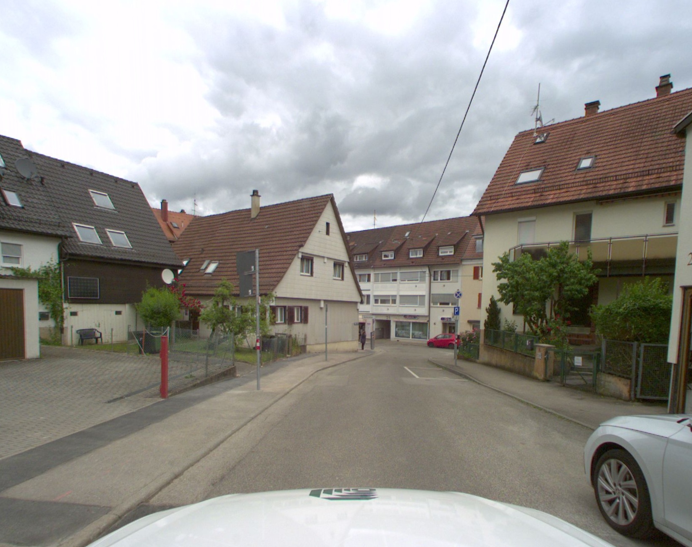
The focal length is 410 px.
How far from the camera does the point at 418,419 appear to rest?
23.5ft

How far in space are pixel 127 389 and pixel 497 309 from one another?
17037 millimetres

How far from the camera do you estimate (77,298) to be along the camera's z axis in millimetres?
20462

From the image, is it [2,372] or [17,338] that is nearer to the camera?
[2,372]

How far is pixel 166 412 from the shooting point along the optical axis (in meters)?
7.06

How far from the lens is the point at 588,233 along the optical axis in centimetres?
1845

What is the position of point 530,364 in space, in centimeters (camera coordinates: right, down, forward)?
(664, 327, 1453)

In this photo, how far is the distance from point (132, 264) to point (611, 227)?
2383 centimetres

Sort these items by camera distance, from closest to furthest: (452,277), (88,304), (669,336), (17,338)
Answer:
1. (669,336)
2. (17,338)
3. (88,304)
4. (452,277)

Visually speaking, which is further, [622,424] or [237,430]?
[237,430]

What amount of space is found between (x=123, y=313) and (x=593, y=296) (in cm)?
2401

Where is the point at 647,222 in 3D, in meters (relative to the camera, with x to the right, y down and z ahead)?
(11.96, -1.92, 16.95)

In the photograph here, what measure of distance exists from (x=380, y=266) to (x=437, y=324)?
10619 millimetres

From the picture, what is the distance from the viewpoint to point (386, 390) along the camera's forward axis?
11.0m

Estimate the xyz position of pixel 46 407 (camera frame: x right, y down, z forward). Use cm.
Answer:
(-555, 243, 713)

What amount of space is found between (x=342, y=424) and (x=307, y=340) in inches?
736

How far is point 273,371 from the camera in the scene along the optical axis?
15.1m

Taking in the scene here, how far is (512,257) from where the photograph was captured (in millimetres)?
20402

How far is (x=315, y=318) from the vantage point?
85.8ft

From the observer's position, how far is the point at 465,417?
7.43 meters

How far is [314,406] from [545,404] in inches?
211

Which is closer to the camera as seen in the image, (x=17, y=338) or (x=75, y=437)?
(x=75, y=437)

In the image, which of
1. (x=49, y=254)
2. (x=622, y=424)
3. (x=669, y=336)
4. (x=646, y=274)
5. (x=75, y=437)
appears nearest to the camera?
(x=622, y=424)
